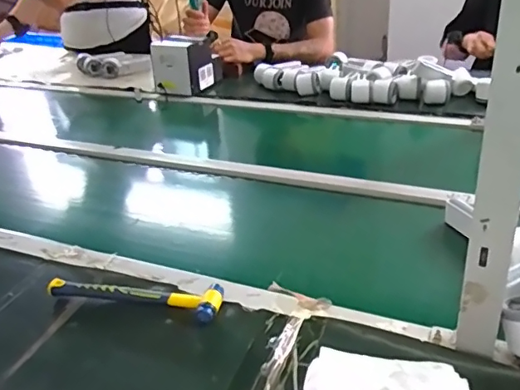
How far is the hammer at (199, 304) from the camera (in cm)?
70.0
